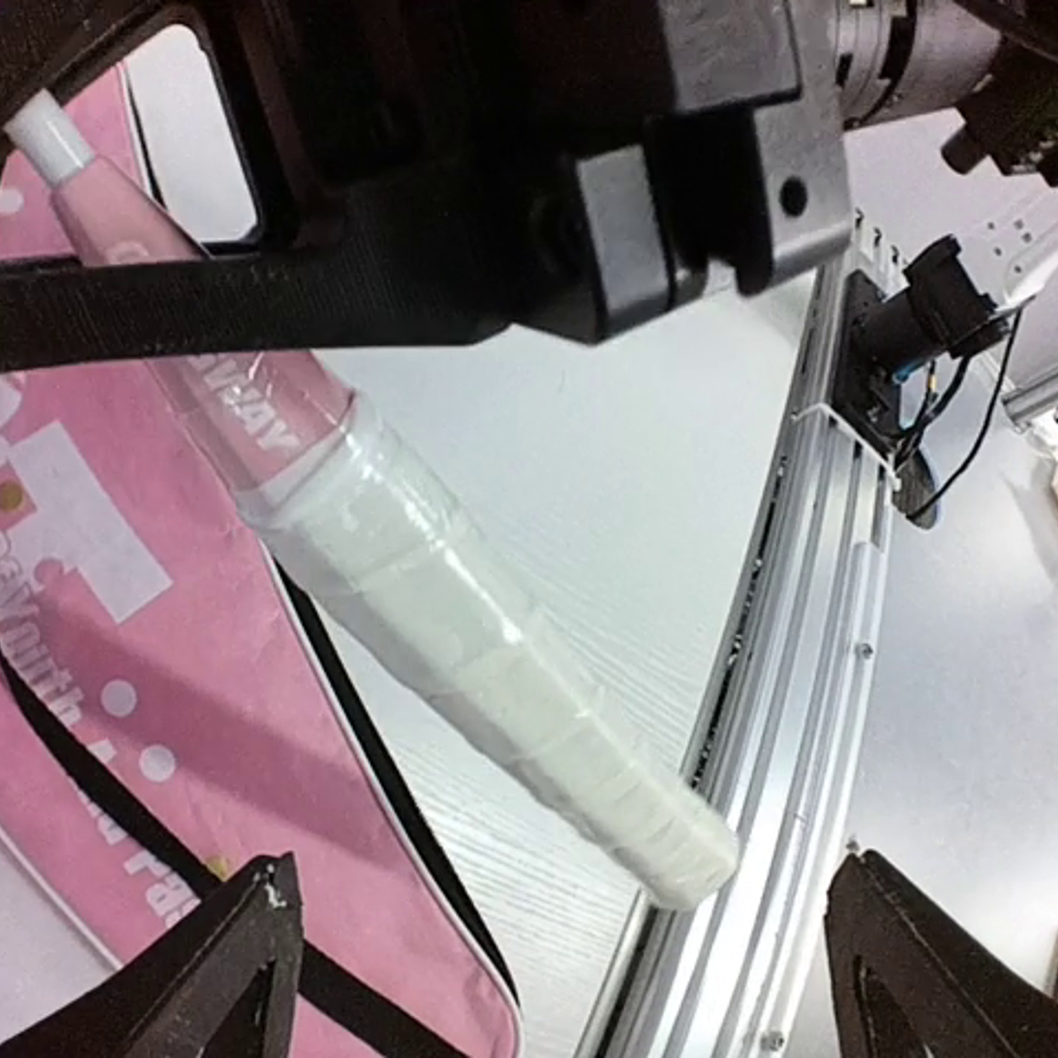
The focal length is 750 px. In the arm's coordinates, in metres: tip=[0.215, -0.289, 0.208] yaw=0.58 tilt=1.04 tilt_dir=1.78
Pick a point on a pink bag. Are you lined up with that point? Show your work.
Pink bag: pixel (155, 649)
Where the gripper would land, going straight down: (298, 880)
Error right in the image: about -0.060 m
Error up in the image: about 0.069 m
Image right, in the arm's axes = (cos(yaw), sin(yaw)) = (cos(0.58), sin(0.58)) = (0.836, 0.548)
Image up, in the arm's axes = (-sin(yaw), cos(yaw)) = (-0.548, 0.836)
Move = error right * image right + error up * image up = -0.060 * (0.836, 0.548) + 0.069 * (-0.548, 0.836) = (-0.088, 0.025) m
Goal = tip + move = (0.215, -0.289) + (-0.088, 0.025) = (0.127, -0.264) m
Length of the move = sqrt((-0.088)^2 + 0.025^2) = 0.091 m
Lined up (within 0.02 m)? 0.091 >= 0.02, so no
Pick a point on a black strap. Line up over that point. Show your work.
Black strap: pixel (371, 1015)
Where the gripper would land, going straight down: (298, 880)
Error right in the image: about 0.027 m
Error up in the image: about -0.046 m
Image right, in the arm's axes = (cos(yaw), sin(yaw)) = (cos(0.58), sin(0.58)) = (0.836, 0.548)
Image up, in the arm's axes = (-sin(yaw), cos(yaw)) = (-0.548, 0.836)
Move = error right * image right + error up * image up = 0.027 * (0.836, 0.548) + (-0.046) * (-0.548, 0.836) = (0.048, -0.024) m
Goal = tip + move = (0.215, -0.289) + (0.048, -0.024) = (0.263, -0.313) m
Length of the move = sqrt(0.048^2 + (-0.024)^2) = 0.054 m
Lined up before moving (within 0.02 m)? 0.054 >= 0.02, so no
